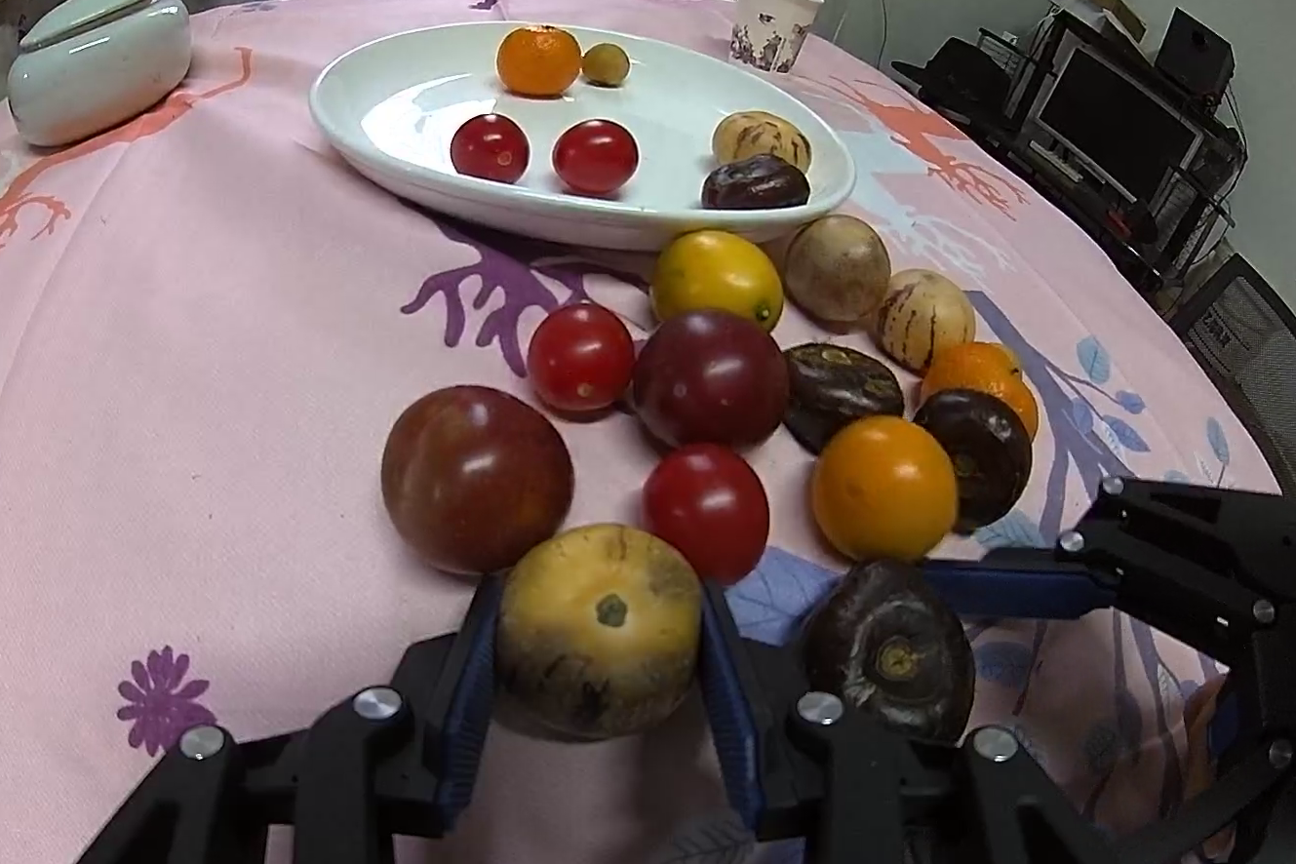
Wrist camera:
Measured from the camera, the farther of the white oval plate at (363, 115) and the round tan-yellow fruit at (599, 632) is the white oval plate.
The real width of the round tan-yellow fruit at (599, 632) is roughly 3.6 centimeters.
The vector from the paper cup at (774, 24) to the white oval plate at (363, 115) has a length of 33.1 centimeters.
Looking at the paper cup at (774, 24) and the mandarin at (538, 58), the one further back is the paper cup.
